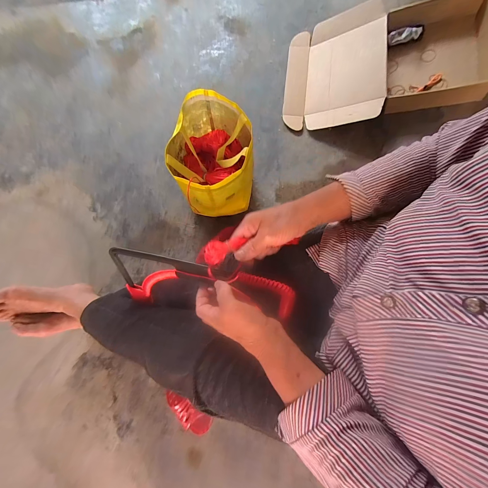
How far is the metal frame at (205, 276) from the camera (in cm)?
41.7
